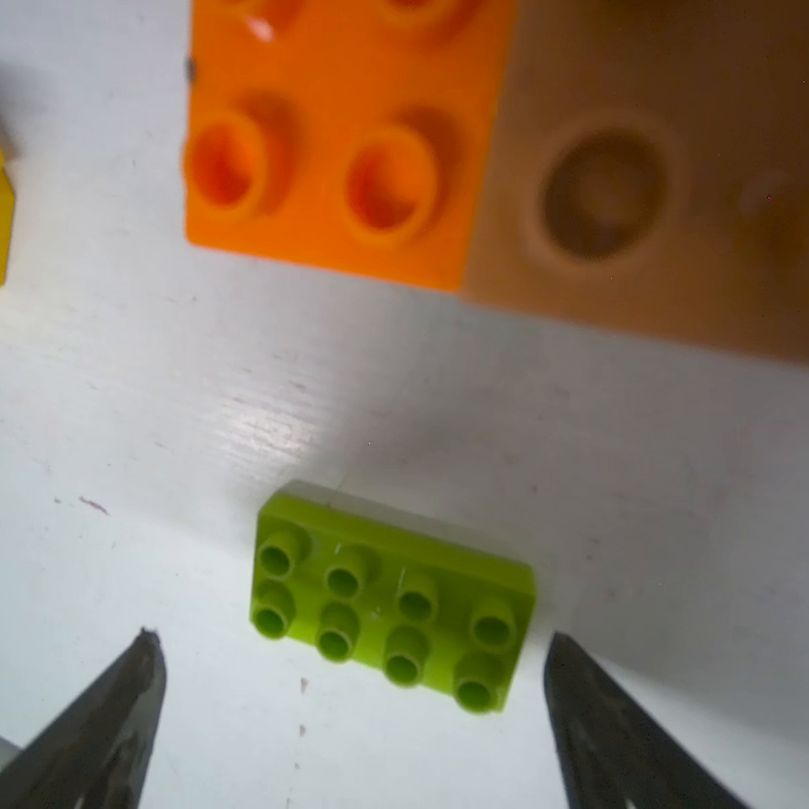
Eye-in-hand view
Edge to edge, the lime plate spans 3.1 centimeters.
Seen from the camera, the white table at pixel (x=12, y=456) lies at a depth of 13.8 centimeters.
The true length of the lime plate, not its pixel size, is 6.1 centimeters.
